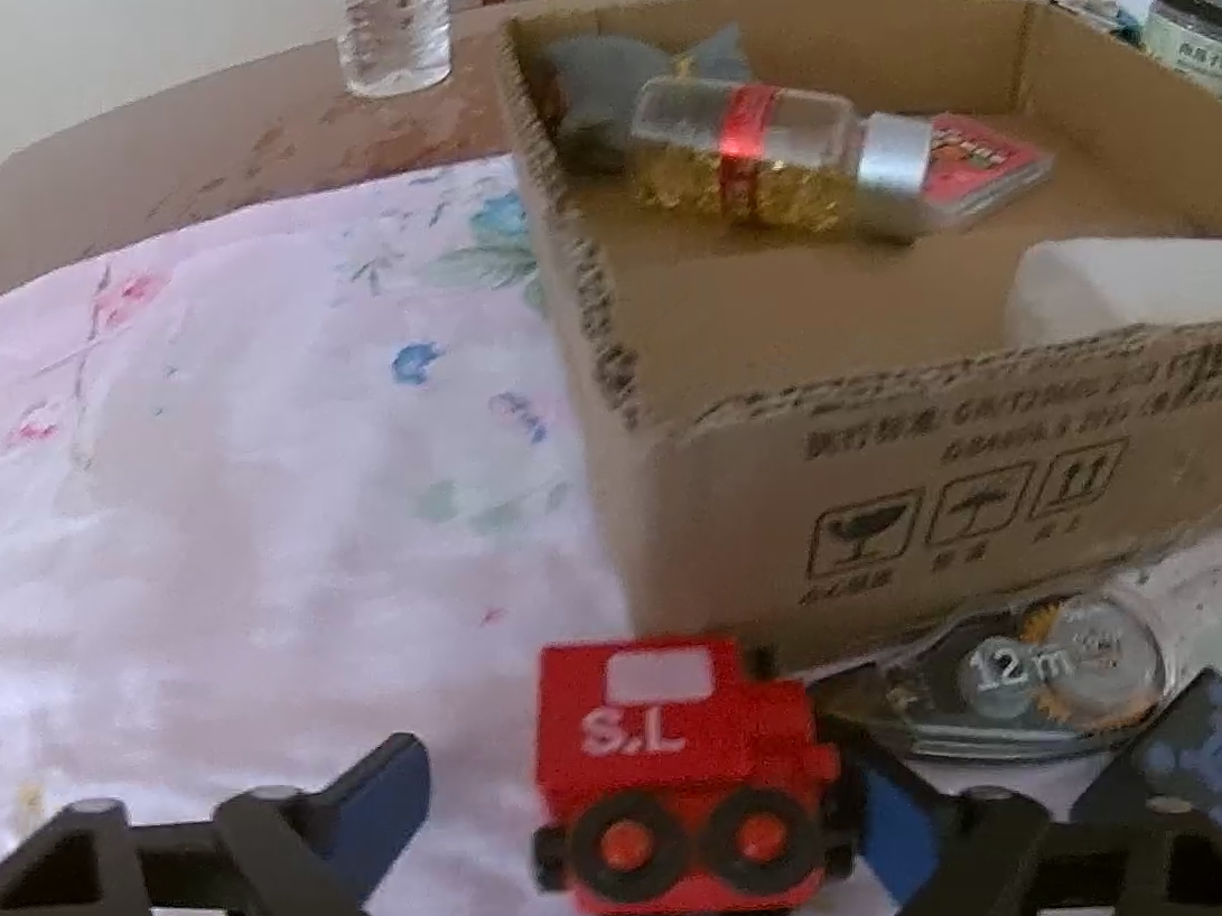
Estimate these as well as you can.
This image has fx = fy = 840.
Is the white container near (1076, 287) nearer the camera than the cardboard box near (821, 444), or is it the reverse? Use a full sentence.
Comparing the white container near (1076, 287) with the cardboard box near (821, 444), the nearer to the camera is the cardboard box.
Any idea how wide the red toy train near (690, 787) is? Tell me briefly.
The red toy train near (690, 787) measures 1.8 inches across.
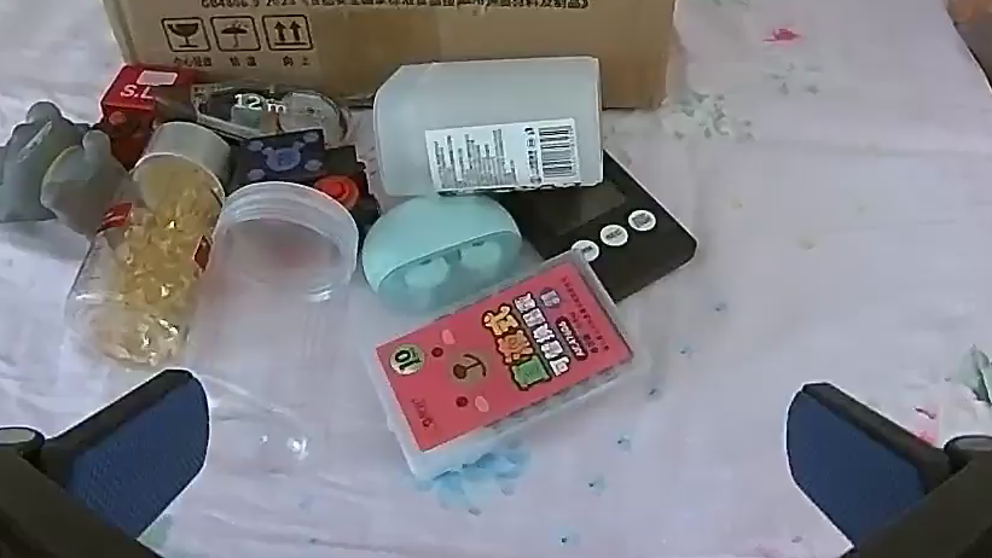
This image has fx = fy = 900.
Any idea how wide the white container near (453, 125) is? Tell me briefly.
The white container near (453, 125) measures 2.0 inches across.
